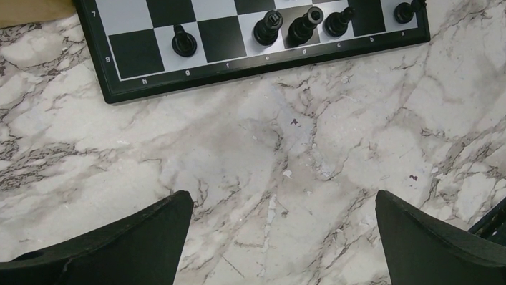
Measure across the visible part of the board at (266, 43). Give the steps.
Actual size ≈ 27.2 cm
Endpoints: (87, 43), (419, 43)
Size in the image = 419 - 87 = 332 px
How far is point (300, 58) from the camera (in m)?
0.26
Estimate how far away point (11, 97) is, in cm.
22.4
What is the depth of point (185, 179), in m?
0.26
